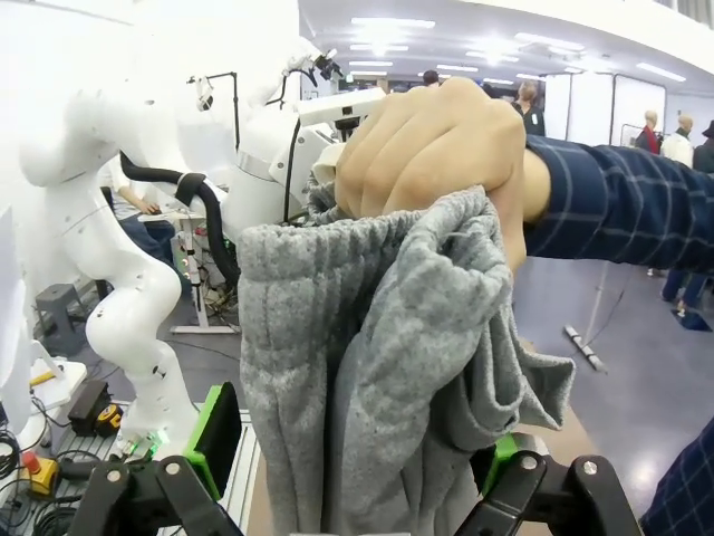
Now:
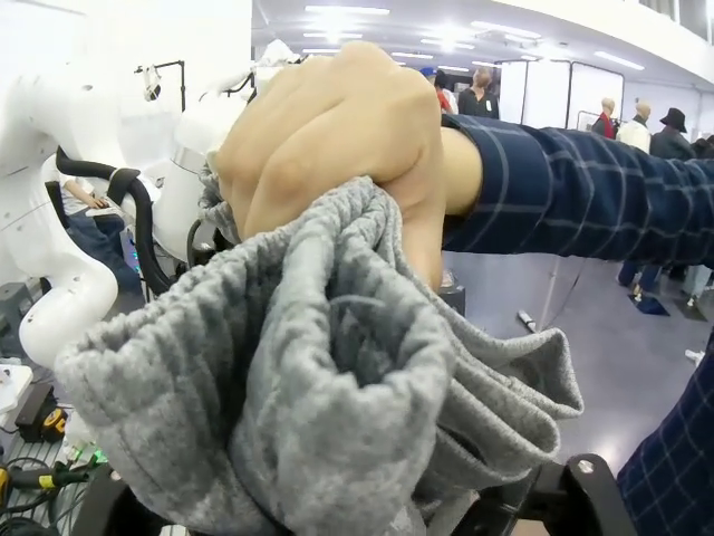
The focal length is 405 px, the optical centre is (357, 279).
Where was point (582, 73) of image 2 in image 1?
[625, 85]
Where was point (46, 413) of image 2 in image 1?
[100, 408]
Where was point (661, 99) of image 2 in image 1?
[702, 111]
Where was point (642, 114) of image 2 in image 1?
[684, 127]
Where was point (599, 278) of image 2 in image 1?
[644, 293]
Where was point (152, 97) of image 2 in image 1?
[205, 107]
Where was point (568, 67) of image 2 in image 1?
[611, 79]
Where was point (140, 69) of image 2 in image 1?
[192, 80]
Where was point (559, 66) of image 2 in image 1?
[602, 78]
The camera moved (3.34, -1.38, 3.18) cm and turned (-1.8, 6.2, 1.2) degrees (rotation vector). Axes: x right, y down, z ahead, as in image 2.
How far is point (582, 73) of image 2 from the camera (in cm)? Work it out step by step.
Match in image 1: (625, 85)
Lens distortion: too large to triangulate
Estimated depth ≈ 400.8 cm
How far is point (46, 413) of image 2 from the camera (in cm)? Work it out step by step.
Match in image 1: (100, 408)
Lens distortion: too large to triangulate
Estimated depth ≈ 71.9 cm
